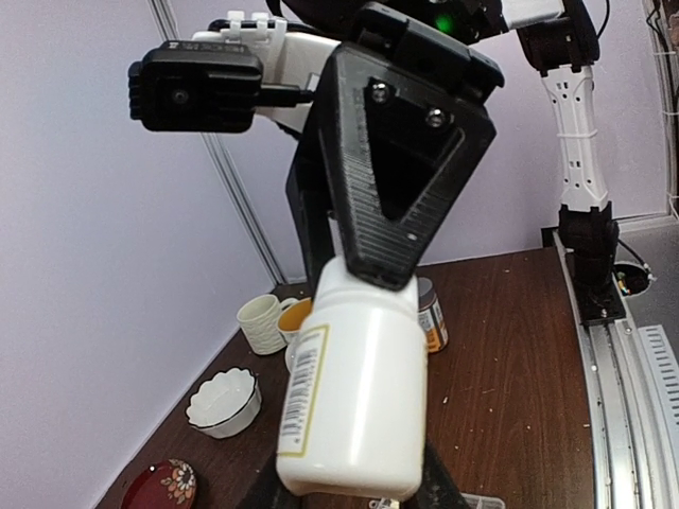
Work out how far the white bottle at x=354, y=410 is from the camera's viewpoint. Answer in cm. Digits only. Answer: 6.6
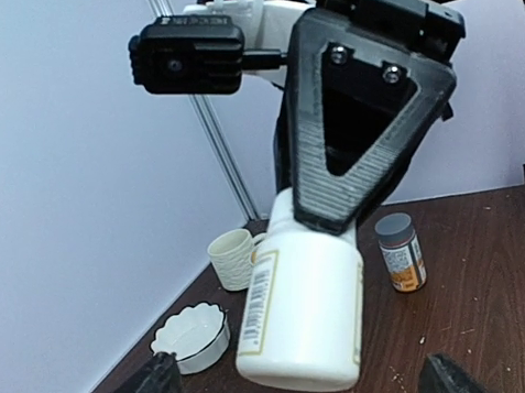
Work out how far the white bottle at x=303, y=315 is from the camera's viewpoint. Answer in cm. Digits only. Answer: 8.7
